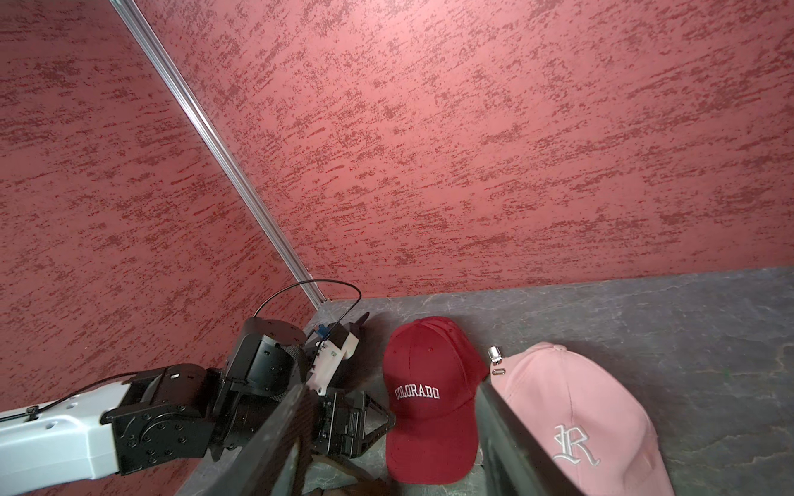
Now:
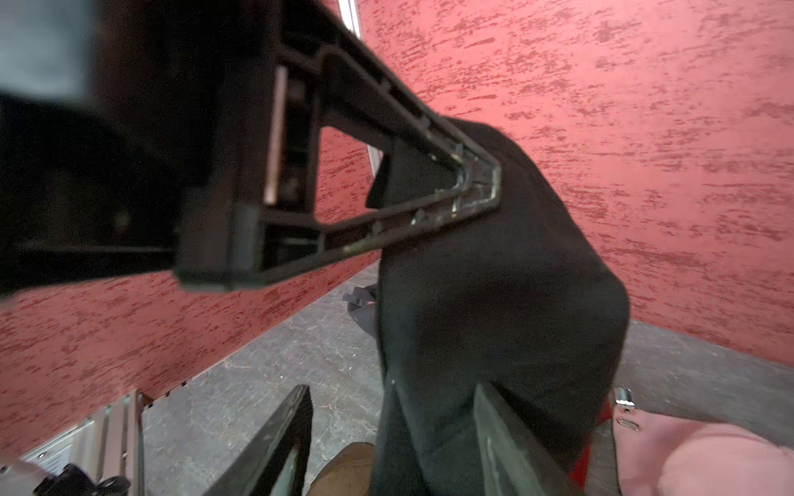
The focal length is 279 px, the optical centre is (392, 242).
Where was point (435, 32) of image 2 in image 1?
[281, 130]
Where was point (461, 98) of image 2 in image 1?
[320, 172]
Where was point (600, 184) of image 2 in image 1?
[434, 206]
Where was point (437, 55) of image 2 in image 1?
[289, 146]
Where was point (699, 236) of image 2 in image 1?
[500, 220]
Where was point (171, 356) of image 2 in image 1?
out of view
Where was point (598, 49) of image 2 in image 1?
[390, 123]
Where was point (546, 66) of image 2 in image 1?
[366, 139]
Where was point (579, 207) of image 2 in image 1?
[430, 225]
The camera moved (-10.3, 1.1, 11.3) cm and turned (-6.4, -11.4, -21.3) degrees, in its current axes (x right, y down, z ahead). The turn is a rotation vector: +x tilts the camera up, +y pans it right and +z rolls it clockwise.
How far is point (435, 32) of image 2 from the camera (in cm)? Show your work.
Same point in image 1: (281, 130)
Lens distortion: small, but non-square pixels can throw off triangulation
Estimated depth ≈ 57.6 cm
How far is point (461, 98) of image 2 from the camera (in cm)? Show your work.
Same point in image 1: (320, 172)
Lens distortion: small, but non-square pixels can throw off triangulation
Estimated depth ≈ 59.1 cm
